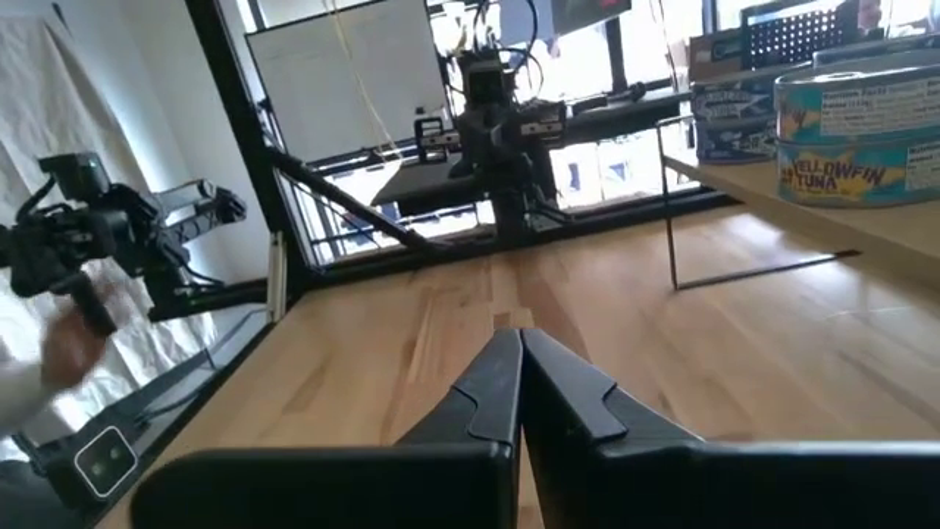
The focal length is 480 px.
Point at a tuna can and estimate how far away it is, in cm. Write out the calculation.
Location: (867, 175)
Edges: (858, 145), (860, 208)
Apparent size = sqrt((860 - 858)^2 + (208 - 145)^2) = 63 px
Physical size: about 3.2 cm
Depth = focal length * physical size / apparent size = 480 * 3.2 / 63 = 24.4 cm
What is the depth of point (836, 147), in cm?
24.0
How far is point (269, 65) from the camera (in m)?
3.151
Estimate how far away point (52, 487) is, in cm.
36.0
